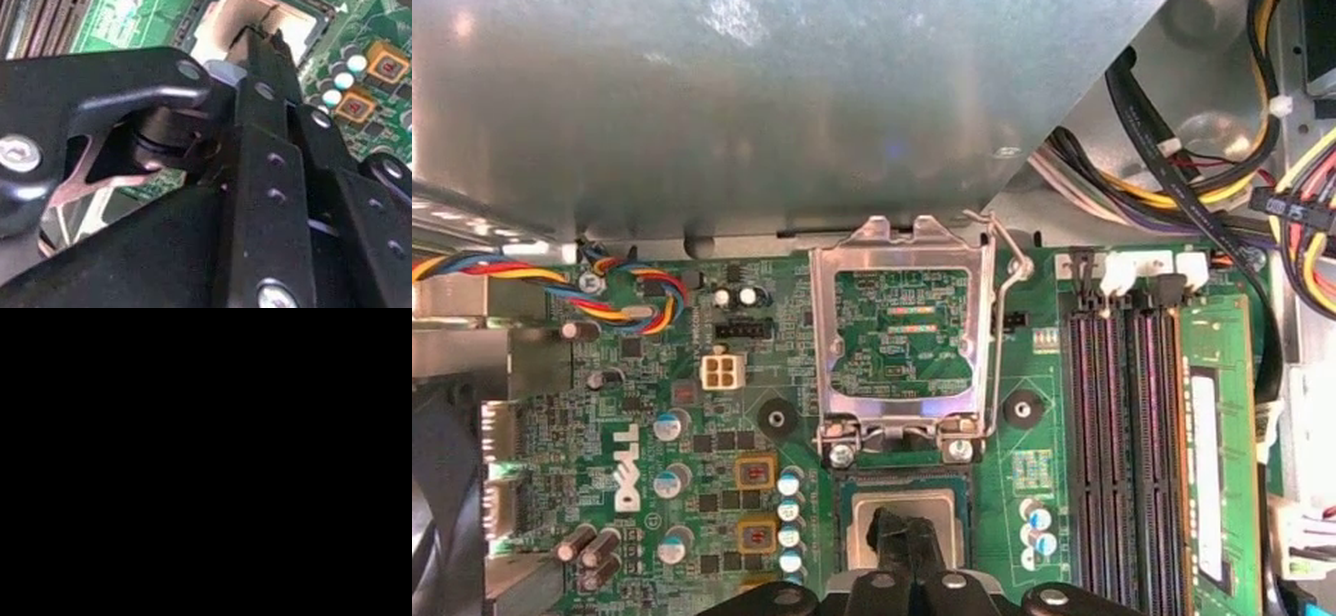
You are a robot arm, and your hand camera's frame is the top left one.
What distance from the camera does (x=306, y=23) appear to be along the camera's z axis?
0.505 feet

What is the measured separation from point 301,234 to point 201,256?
0.053 feet

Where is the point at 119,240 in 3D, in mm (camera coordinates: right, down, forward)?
(-12, 11, 71)

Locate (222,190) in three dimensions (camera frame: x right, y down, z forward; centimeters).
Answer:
(0.3, 0.6, 8.8)

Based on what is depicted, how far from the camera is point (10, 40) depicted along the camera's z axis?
0.546 ft

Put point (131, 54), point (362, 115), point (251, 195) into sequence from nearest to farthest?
point (251, 195), point (131, 54), point (362, 115)

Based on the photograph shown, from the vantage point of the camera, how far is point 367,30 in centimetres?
16.2

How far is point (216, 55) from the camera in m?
0.163

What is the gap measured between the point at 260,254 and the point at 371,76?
4.54 inches

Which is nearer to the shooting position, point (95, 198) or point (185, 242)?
point (185, 242)

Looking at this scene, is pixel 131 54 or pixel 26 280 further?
pixel 131 54

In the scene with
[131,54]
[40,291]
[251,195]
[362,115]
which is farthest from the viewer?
[362,115]

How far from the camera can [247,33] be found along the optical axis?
0.491 feet

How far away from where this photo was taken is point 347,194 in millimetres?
94

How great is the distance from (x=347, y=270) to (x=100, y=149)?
0.055 metres

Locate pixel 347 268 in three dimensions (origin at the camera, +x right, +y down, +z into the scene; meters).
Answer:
(0.023, 0.019, 0.085)

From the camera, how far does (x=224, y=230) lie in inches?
3.05

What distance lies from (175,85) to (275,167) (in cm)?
2.8

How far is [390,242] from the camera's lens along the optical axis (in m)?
0.087

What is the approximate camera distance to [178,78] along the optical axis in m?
0.106

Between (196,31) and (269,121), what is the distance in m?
0.061

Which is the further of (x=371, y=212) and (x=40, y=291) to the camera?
(x=371, y=212)
